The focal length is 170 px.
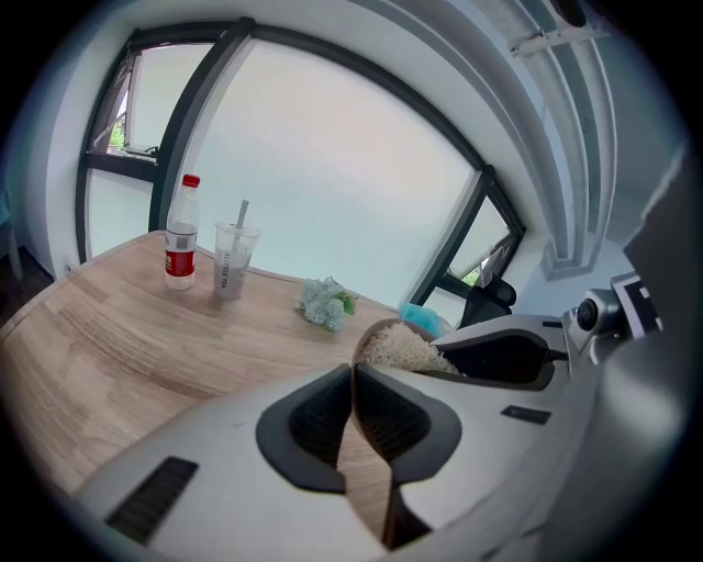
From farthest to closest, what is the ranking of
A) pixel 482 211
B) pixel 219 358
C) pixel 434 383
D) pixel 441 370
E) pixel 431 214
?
pixel 482 211 > pixel 431 214 > pixel 219 358 > pixel 441 370 > pixel 434 383

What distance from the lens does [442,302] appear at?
1.328m

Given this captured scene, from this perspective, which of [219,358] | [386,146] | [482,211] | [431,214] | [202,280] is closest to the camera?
[219,358]

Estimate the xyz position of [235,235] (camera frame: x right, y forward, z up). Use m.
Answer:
(-0.199, 0.250, 0.072)

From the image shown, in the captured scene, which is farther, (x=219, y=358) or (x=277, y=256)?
(x=277, y=256)

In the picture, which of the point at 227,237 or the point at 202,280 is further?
the point at 202,280

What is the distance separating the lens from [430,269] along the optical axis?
1.092 meters

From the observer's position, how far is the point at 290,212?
0.744m

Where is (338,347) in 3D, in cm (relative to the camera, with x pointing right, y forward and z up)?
(-2.4, 34.4, -15.4)

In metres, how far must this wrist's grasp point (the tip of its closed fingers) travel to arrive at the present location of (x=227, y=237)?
0.284

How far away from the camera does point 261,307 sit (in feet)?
1.108

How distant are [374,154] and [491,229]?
1370mm

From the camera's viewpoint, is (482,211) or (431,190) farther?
(482,211)

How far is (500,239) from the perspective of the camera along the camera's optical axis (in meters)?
1.386

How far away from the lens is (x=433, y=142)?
2.427 ft

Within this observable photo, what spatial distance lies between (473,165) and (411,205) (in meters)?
0.598

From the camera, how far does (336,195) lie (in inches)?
30.19

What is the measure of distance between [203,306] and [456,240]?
125.5 cm

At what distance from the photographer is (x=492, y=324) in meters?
0.097

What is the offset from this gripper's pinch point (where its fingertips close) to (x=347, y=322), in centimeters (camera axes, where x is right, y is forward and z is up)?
(-1.5, 33.3, -7.1)

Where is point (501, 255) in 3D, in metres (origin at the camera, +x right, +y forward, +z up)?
(1.568, 1.353, 0.225)

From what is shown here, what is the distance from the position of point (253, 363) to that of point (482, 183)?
1423 millimetres

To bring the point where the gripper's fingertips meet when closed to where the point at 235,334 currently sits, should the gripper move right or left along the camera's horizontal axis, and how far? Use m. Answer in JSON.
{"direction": "left", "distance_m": 0.207}

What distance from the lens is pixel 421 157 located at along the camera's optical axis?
2.529 ft

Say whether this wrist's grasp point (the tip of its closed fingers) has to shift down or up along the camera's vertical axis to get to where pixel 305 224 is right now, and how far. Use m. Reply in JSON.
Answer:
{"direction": "up", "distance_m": 0.316}

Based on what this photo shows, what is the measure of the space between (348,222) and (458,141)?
0.848m

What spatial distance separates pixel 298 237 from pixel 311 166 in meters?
0.352
